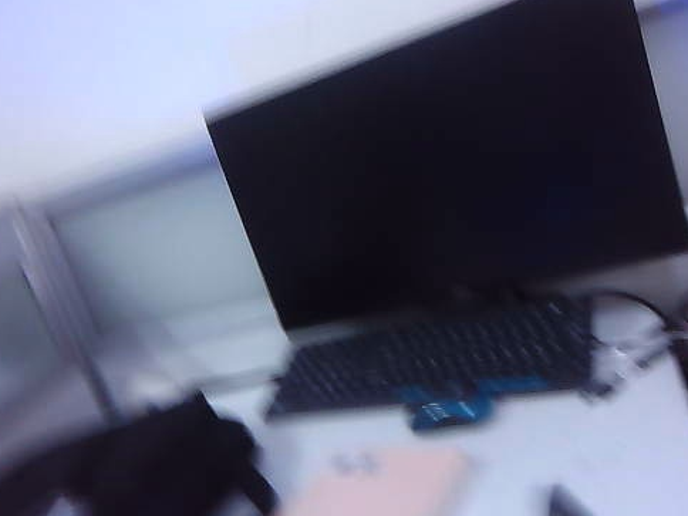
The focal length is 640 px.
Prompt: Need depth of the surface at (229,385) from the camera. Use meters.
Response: 1.062

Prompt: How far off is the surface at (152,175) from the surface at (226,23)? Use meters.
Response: 0.268

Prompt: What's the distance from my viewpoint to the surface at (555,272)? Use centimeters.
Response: 76.4

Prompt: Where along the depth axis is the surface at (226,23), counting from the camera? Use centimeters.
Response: 95.3

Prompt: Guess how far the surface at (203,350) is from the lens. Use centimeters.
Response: 112.1

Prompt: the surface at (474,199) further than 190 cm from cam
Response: No

